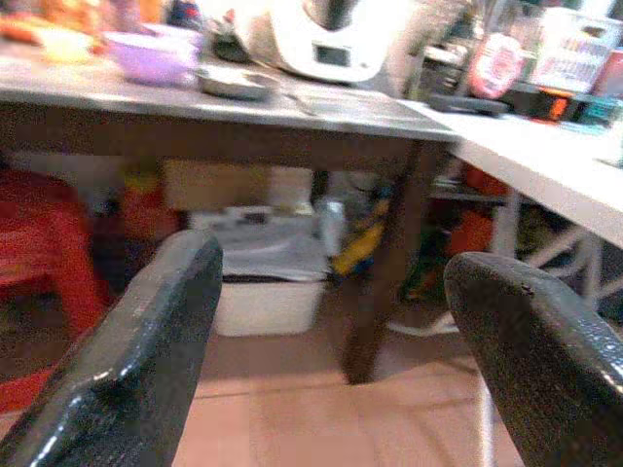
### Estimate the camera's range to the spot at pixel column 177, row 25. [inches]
Approx. 40.7 inches.

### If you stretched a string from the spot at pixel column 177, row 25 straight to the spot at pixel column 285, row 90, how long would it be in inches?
Approx. 18.0 inches.

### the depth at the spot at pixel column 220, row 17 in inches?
Approx. 41.8 inches.

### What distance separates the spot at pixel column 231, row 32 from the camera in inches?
Approx. 42.1 inches.

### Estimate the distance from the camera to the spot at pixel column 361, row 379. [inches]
Approx. 41.4 inches.

